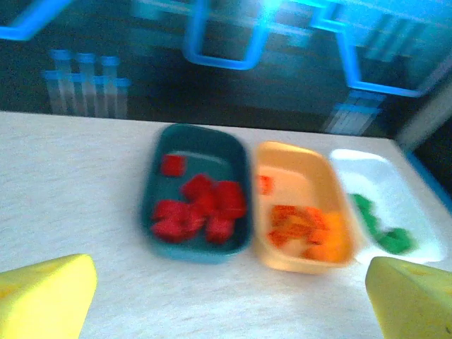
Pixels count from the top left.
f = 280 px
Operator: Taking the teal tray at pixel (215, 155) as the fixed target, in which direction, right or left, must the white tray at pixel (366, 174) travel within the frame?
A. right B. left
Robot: B. left
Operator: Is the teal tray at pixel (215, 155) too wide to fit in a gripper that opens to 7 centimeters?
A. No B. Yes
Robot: B. Yes
